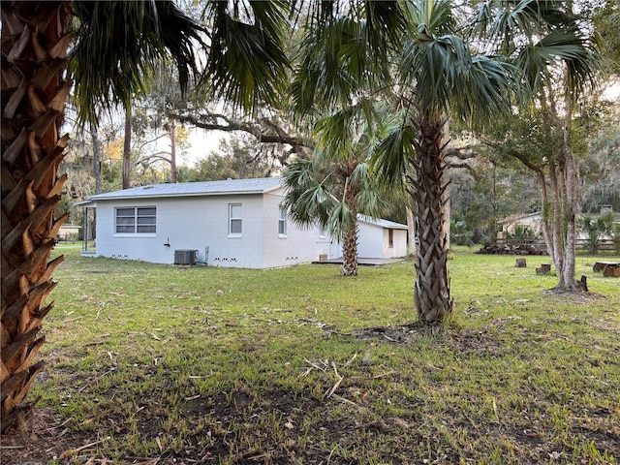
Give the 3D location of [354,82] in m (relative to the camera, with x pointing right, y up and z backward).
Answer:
(0.54, 1.85, -4.63)

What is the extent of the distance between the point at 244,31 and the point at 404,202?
8804 mm

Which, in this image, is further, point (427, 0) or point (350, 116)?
point (350, 116)

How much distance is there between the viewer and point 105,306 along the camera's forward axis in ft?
21.3

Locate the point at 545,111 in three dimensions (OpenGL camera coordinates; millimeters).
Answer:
(4732, 2419, -7531)

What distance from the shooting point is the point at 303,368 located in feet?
12.1

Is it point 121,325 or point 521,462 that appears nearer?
point 521,462

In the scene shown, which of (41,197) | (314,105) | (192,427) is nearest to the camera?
(41,197)

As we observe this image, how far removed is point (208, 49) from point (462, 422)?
364 centimetres

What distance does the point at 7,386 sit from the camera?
2213mm

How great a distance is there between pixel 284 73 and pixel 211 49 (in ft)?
2.27

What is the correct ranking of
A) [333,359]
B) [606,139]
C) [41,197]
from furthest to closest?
[606,139]
[333,359]
[41,197]

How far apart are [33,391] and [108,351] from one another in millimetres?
1073

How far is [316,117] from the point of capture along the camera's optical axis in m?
5.82

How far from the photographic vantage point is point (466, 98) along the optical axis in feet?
12.5

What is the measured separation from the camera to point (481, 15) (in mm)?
4691

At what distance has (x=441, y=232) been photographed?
5.02 metres

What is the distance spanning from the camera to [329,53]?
152 inches

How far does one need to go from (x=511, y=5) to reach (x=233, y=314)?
574 cm

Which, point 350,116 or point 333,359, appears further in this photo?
point 350,116

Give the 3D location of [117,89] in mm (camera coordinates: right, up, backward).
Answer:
(-1695, 1259, -3309)

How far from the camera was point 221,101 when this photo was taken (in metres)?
3.80

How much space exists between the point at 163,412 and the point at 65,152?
6.43ft
